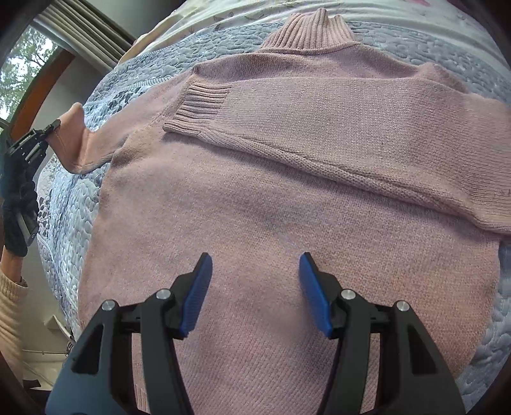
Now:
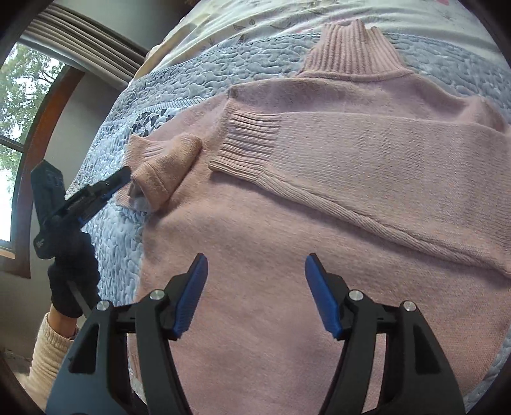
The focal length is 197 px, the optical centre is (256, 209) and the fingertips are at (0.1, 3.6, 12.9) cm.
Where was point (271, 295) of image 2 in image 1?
[197, 237]
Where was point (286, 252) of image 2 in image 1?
[214, 192]
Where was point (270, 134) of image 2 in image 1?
[219, 99]
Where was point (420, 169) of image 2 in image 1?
[357, 115]
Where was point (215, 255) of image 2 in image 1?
[153, 202]
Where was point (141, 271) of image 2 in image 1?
[93, 228]
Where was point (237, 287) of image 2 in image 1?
[168, 231]
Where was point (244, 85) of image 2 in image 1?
[207, 62]
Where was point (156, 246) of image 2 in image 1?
[109, 200]
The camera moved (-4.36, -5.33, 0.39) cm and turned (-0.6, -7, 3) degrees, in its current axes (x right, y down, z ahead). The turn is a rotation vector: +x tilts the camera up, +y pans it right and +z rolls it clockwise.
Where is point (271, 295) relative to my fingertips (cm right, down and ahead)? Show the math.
Match in image 1: (197, 237)
Lens distortion: too large to triangulate
Depth ≈ 16.4 cm
Right of the camera ≈ 1.4 cm
Down from the camera ≈ 7.6 cm
From the fingertips = (right, down, depth) - fingertips = (1.4, 7.6, 16.4) - (0.1, 3.6, 12.9) = (1.3, 4.0, 3.5) cm
Between the fingers? no
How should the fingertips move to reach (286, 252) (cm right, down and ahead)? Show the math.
Match in image 1: (214, 192)
Lens distortion: small
Corrected for the turn = (214, 192) rotated by (0.6, 7, -3) degrees = (238, 192)
Disparity in y = 192 - 252 = -60 px
Pixels from centre = 192 - 209 = -17 px
Depth = (focal length · move down - pixels from centre · move ahead) / disparity = (197 · (-5.33) - (-17) · 0.39) / (-60) = (-1050.01 - (-6.63)) / (-60) = -1043.38 / (-60) = 17.4 cm
Right of the camera = (x - centre x) · depth / focal length = (286 - 256) · 17.4 / 197 = 2.6 cm
Down from the camera = (y - centre y) · depth / focal length = (252 - 209) · 17.4 / 197 = 3.8 cm
From the fingertips = (right, down, depth) - fingertips = (2.6, 3.8, 17.4) - (0.1, 3.6, 12.9) = (2.5, 0.2, 4.5) cm
Between the fingers? no
